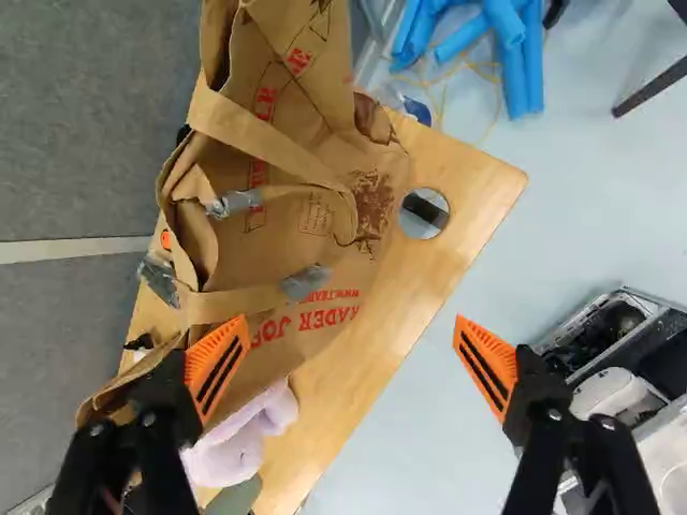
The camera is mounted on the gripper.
Please compare the handles at pixel (268, 147) and the spot at pixel (120, 426) and say which is nearer to the camera.
The spot at pixel (120, 426)
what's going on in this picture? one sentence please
a gripper with two orange-tipped fingers is over a wooden board with a brown paper bag and a soft pale purple item on it, with blue tubes and a bin of dark odds and ends nearby.
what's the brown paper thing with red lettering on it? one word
bag
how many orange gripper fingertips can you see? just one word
two
